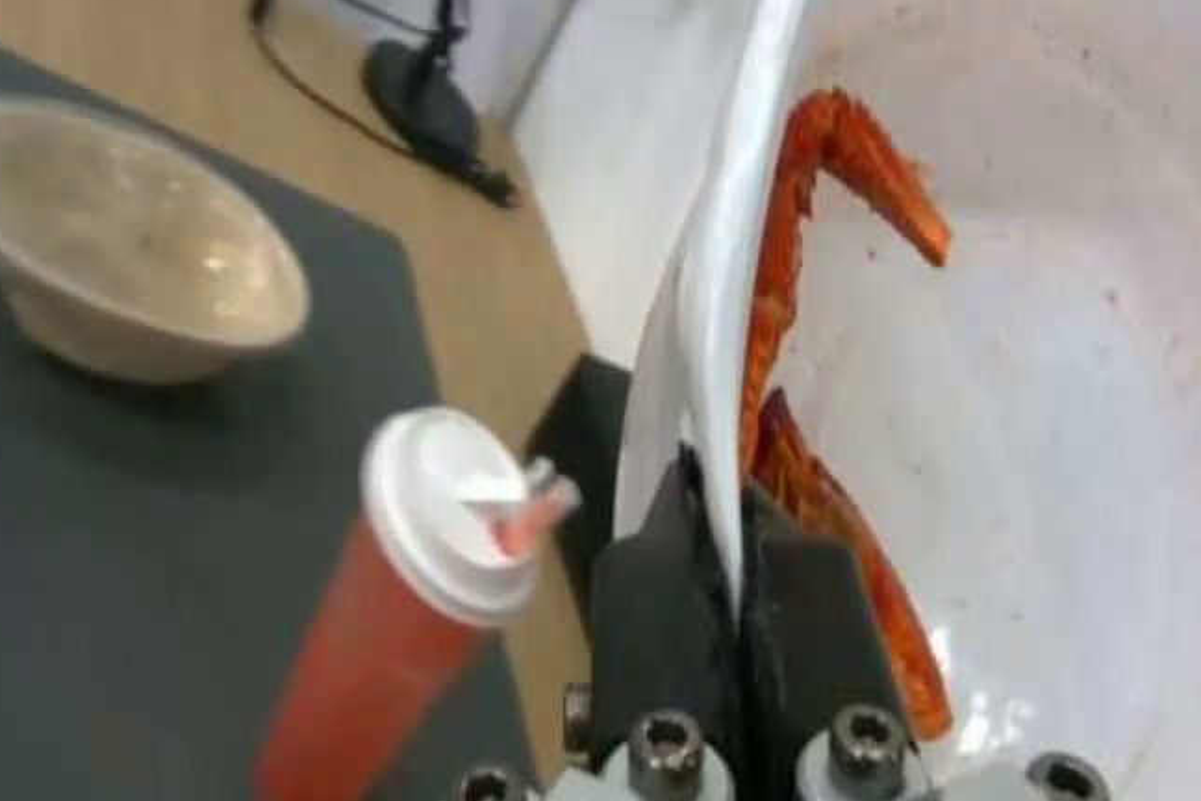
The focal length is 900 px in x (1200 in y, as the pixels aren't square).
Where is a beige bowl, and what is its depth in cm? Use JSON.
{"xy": [145, 271], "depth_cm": 61.0}
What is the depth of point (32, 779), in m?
0.434
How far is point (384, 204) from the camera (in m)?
0.903
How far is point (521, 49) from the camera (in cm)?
116.5
